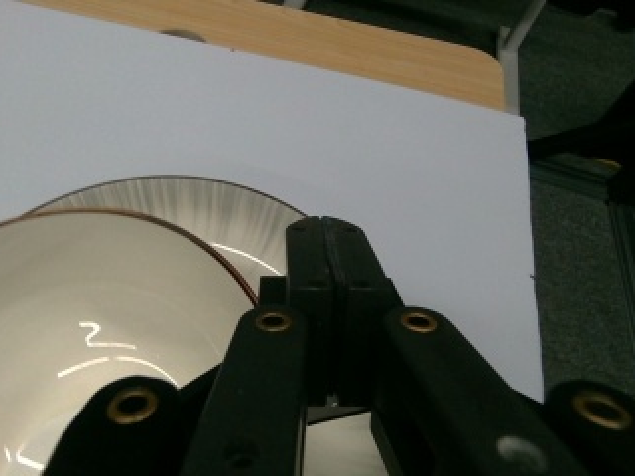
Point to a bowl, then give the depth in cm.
x=12, y=328, 13 centimeters
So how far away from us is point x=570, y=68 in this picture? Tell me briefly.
147 centimeters or so.
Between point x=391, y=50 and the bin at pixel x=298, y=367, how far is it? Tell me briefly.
I don't see the bin anywhere in the frame.
